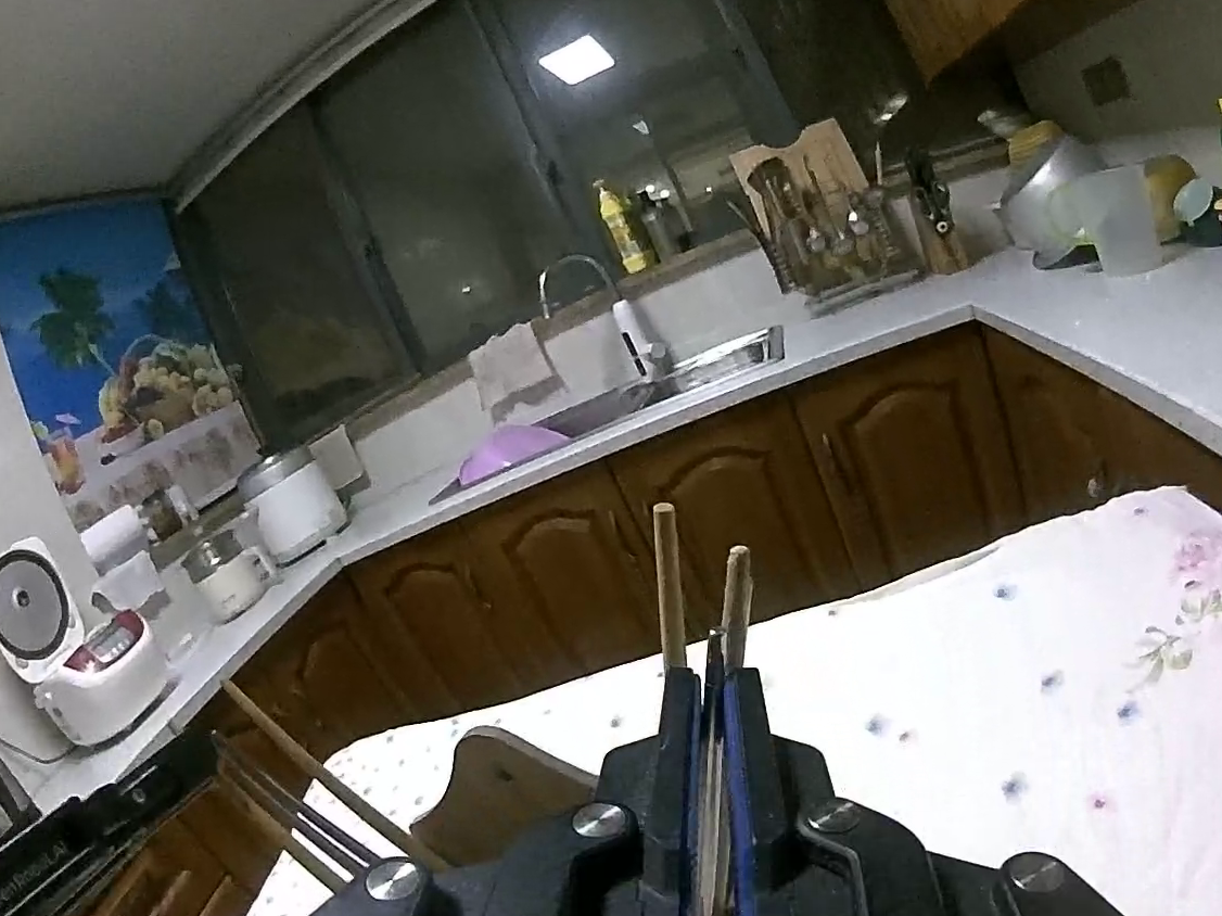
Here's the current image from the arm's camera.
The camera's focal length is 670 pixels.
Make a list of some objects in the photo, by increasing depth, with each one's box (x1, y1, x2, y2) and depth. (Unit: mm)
white plastic container: [1048, 165, 1164, 277], 793 mm
purple plastic basin: [458, 424, 570, 488], 1461 mm
white rice cooker: [238, 446, 348, 565], 1523 mm
white faucet: [538, 252, 671, 381], 1543 mm
yellow bottle: [595, 179, 655, 273], 1567 mm

